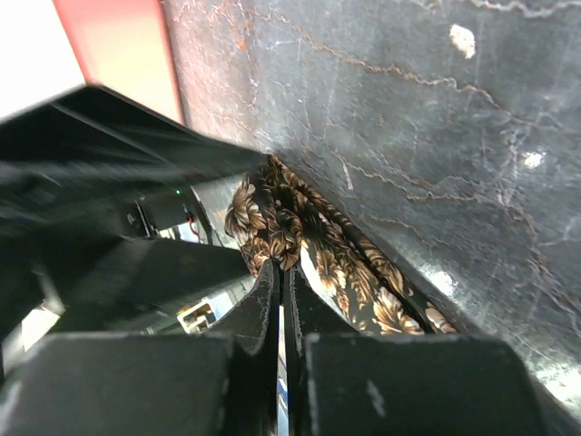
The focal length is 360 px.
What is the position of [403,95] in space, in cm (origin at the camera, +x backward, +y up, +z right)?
(-9.7, 3.4, 3.2)

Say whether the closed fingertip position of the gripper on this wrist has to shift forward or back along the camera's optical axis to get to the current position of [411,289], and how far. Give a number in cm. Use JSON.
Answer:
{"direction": "back", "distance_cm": 3.1}

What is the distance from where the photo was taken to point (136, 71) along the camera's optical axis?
1.097 ft

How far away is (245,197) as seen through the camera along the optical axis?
16.2cm

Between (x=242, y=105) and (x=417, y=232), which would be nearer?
(x=417, y=232)

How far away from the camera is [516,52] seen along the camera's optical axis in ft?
0.222

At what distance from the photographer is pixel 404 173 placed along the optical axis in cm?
10.8

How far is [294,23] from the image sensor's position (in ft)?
0.439

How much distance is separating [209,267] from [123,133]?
72mm

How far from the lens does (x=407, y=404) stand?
0.030 m

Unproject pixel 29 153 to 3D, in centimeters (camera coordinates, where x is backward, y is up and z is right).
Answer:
(-12.1, 2.3, -8.9)

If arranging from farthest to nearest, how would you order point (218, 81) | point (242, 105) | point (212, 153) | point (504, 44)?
point (218, 81) → point (242, 105) → point (212, 153) → point (504, 44)

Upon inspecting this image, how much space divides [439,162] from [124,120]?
0.120 m

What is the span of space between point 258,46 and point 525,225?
0.140 meters

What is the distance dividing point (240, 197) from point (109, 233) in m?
0.071

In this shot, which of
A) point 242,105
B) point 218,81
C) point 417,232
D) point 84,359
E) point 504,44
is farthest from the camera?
point 218,81

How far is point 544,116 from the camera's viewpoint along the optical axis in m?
0.067

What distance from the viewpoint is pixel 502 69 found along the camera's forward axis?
0.233 ft

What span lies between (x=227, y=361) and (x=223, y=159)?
0.115 m

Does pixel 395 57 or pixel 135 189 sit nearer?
pixel 395 57

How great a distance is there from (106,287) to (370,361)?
0.519 ft

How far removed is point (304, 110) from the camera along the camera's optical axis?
0.491ft

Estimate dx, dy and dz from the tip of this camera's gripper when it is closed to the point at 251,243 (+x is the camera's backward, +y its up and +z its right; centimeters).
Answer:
(-0.5, 1.0, -1.4)

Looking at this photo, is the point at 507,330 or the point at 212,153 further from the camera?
the point at 212,153

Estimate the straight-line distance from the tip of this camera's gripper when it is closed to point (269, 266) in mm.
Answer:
18

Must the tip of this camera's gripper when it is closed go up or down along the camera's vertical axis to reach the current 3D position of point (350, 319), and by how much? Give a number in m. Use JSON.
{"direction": "down", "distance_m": 0.019}

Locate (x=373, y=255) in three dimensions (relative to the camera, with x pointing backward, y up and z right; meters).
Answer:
(-0.131, -0.014, 0.031)
